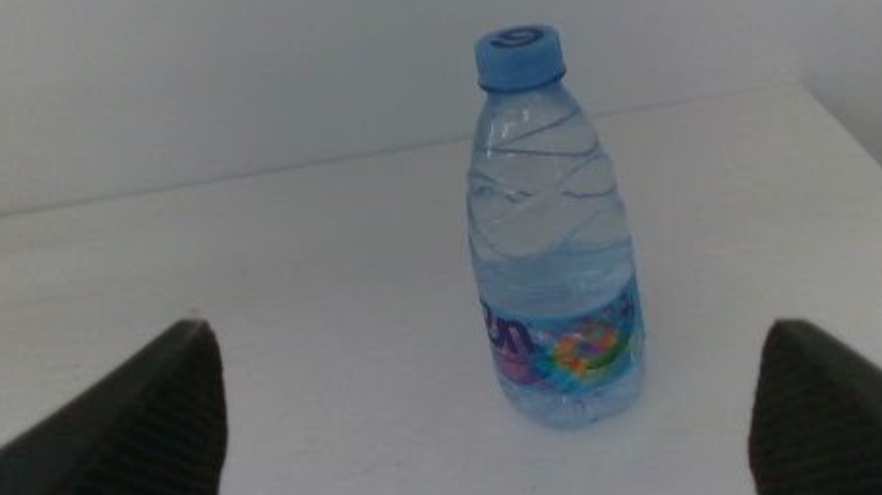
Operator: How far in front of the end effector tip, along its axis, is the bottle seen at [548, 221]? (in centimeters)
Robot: Around 20.0 centimeters forward.
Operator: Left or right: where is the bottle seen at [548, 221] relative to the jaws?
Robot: I'm going with right.
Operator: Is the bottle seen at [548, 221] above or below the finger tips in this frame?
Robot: The bottle seen at [548, 221] appears above the finger tips in the frame.
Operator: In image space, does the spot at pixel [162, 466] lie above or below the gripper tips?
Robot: The spot at pixel [162, 466] appears below the gripper tips in the camera image.
